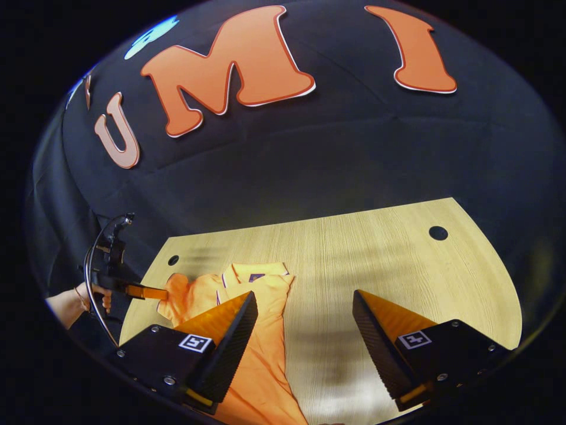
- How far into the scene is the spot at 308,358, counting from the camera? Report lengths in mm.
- About 226 mm
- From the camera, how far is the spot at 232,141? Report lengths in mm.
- About 387 mm
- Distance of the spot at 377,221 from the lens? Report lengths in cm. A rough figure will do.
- About 46 cm
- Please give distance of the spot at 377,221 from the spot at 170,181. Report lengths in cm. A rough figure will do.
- About 61 cm
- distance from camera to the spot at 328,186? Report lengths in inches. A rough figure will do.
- About 18 in
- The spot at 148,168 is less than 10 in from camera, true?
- No
